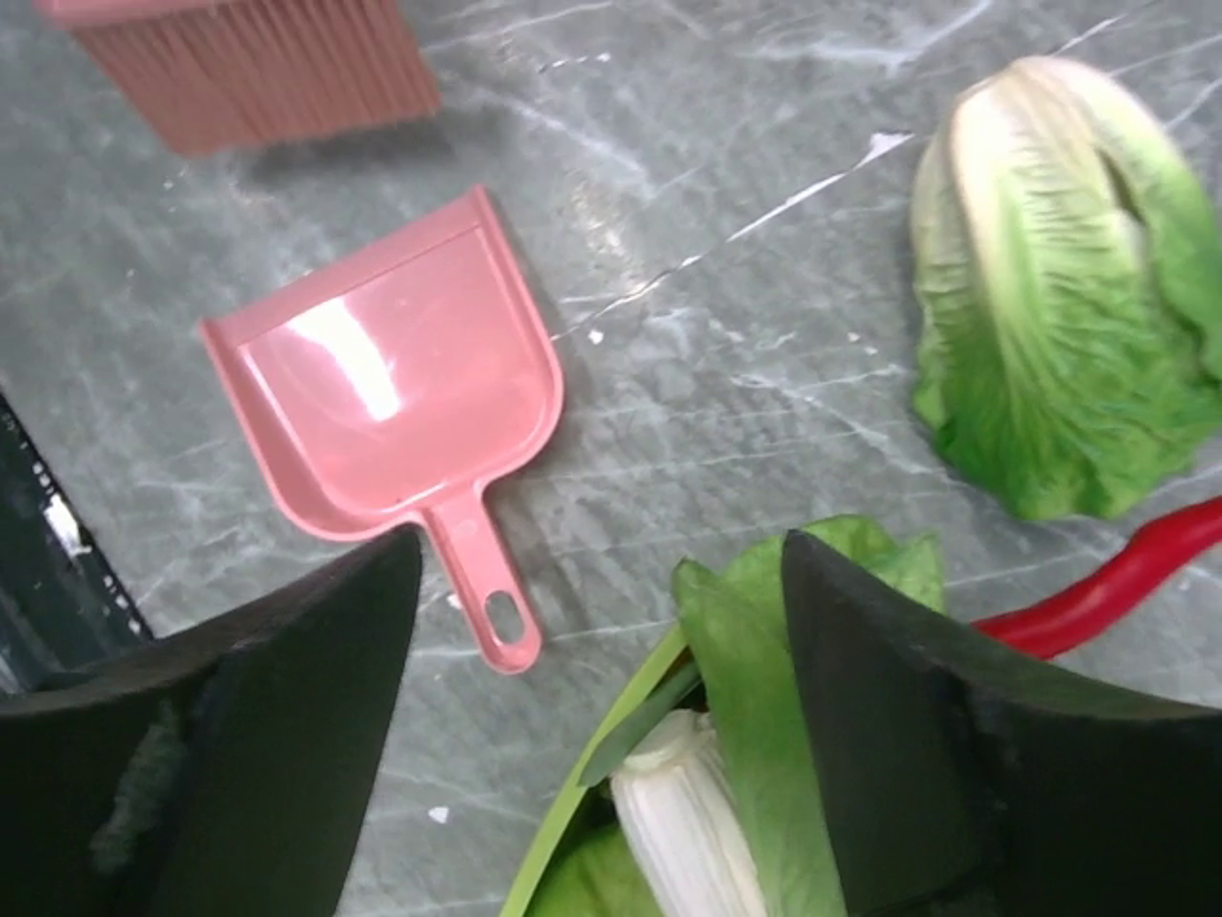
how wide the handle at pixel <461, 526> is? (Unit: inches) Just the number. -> 1.0
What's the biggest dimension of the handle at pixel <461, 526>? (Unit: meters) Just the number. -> 0.080
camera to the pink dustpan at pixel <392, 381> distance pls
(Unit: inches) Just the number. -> 13.8
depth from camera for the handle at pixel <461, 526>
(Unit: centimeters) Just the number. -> 32.7
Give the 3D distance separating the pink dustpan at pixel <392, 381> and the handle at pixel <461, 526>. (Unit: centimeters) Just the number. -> 7.9
